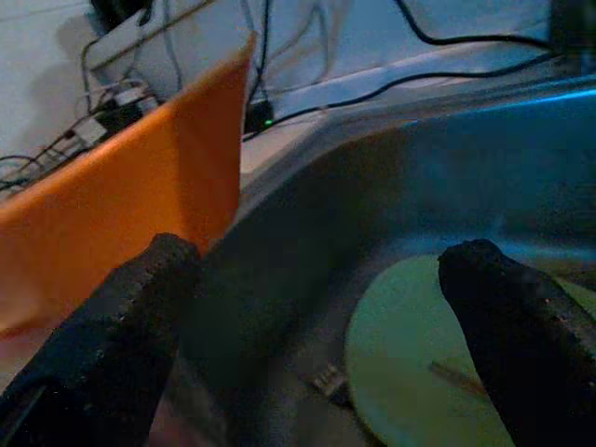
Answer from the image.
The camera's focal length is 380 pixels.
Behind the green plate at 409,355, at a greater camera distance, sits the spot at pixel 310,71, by 20cm.
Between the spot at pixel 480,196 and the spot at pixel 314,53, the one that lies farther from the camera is the spot at pixel 314,53.
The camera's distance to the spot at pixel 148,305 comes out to 7cm.
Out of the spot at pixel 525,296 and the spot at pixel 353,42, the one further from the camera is the spot at pixel 353,42.
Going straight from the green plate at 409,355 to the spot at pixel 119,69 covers 84cm.
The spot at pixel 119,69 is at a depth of 83cm.
